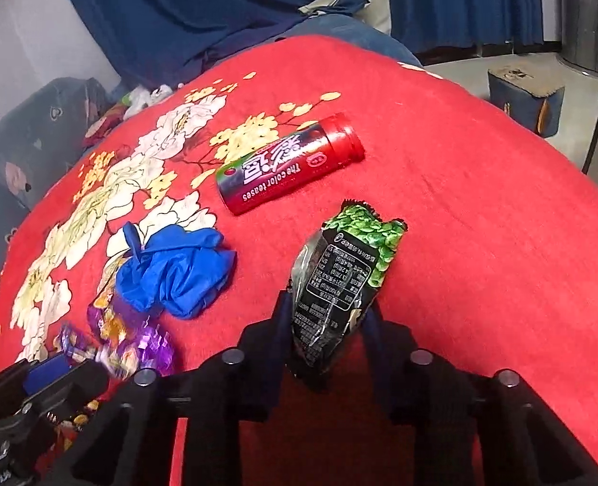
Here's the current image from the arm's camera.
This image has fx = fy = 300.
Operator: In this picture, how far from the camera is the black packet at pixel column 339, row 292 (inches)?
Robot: 4.3
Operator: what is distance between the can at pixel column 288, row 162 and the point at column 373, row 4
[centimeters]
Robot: 159.8
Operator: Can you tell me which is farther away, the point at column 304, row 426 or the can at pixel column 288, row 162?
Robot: can at pixel column 288, row 162
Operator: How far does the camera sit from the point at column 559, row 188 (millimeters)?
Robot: 108
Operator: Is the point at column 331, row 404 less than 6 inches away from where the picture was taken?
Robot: yes
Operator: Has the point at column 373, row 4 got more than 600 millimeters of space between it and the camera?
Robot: yes
